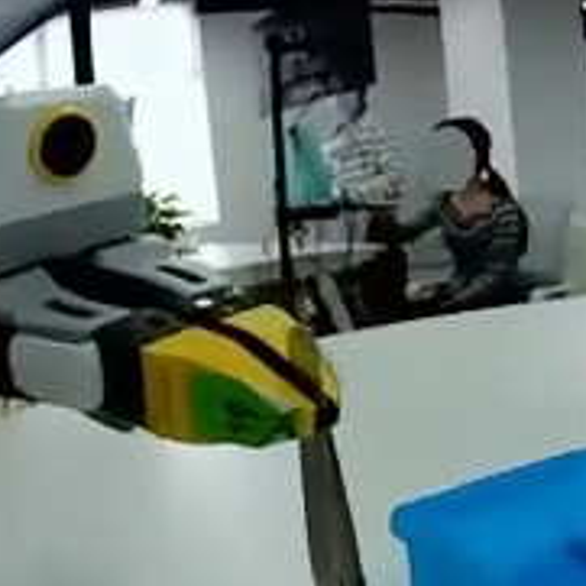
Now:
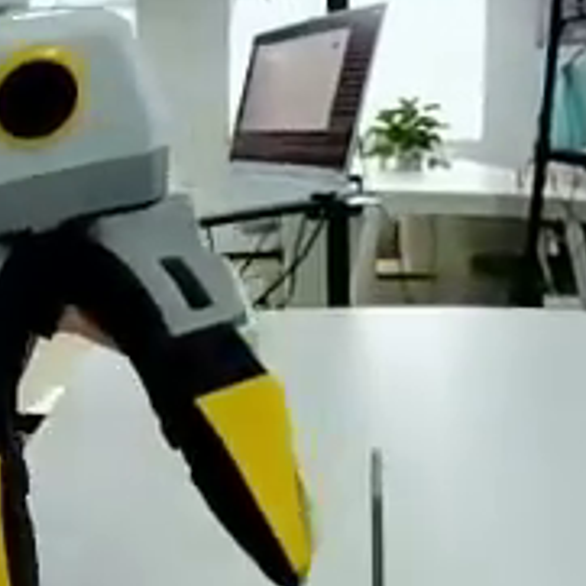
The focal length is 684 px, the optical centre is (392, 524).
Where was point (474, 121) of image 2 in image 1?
[211, 204]
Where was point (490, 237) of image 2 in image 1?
hidden
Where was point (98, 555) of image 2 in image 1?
[12, 581]
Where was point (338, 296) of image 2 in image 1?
hidden
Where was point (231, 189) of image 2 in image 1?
hidden
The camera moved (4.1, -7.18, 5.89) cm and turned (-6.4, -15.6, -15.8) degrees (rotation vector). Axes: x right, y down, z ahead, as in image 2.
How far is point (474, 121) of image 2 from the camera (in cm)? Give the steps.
In image 1: (211, 204)
Lens distortion: too large to triangulate
Depth by eye ≈ 374.0 cm
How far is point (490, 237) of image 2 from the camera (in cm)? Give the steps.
In image 1: hidden, so can't triangulate
Depth by eye ≈ 261.3 cm
